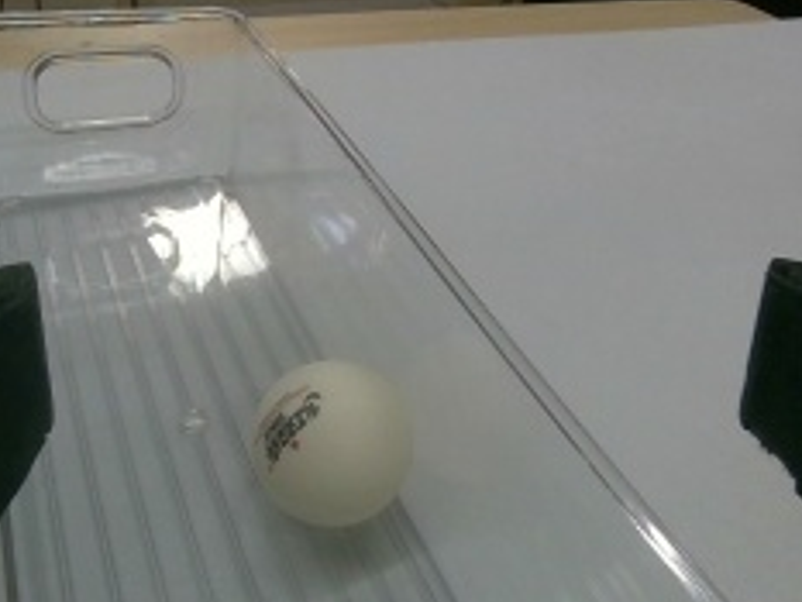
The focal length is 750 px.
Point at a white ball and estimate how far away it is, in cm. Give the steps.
Location: (332, 424)
Edges: (259, 407), (401, 478)
Apparent span = sqrt((401 - 259)^2 + (478 - 407)^2) = 159 px
Physical span ≈ 3.8 cm
Distance = focal length * physical span / apparent span = 750 * 3.8 / 159 = 17.9 cm
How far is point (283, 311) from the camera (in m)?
0.259
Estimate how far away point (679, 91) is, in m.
0.453
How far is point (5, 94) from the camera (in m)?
0.264
